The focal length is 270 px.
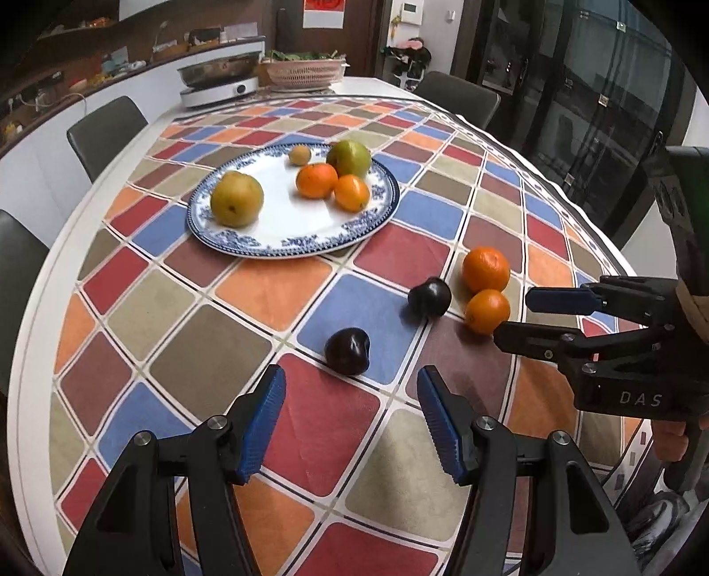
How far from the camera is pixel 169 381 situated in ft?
0.47

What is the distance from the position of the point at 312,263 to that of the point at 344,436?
129 millimetres

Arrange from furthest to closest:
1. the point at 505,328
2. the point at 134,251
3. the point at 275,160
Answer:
the point at 275,160
the point at 134,251
the point at 505,328

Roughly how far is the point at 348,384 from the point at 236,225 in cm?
16.3

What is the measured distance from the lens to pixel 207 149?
1.140ft

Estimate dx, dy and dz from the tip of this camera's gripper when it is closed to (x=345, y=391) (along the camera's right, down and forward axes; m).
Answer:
(-0.003, 0.018, 0.025)

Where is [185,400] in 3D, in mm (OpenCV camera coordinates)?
(-103, 62, 139)

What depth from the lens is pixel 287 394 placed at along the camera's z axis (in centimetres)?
15.1

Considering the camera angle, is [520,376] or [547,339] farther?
[520,376]

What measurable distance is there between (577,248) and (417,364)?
1.032ft

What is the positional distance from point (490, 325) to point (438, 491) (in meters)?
0.11

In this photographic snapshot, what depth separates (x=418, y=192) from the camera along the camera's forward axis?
290 millimetres

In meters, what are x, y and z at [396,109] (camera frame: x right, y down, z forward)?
(0.112, -0.474, 0.545)

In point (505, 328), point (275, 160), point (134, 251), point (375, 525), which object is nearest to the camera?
point (375, 525)

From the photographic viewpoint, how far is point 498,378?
0.541 feet

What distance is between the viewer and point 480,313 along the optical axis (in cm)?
16.9

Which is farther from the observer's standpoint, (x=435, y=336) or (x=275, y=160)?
(x=275, y=160)

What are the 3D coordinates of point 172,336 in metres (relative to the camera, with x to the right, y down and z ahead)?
(-0.128, 0.025, 0.163)

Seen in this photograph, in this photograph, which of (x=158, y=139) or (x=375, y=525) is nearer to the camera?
(x=375, y=525)

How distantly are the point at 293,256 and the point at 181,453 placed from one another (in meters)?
0.16

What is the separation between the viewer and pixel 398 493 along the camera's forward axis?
0.396 ft

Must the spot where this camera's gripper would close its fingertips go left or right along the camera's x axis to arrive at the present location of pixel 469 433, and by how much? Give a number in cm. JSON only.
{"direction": "right", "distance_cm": 3.7}

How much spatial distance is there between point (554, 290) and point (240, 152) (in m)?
0.41

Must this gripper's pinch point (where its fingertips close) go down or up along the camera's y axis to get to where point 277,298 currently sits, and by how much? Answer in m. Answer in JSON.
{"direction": "up", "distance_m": 0.037}

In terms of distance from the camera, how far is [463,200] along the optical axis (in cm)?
29.3

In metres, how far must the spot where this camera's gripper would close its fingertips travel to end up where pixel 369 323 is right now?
0.06

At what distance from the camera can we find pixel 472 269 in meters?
0.19
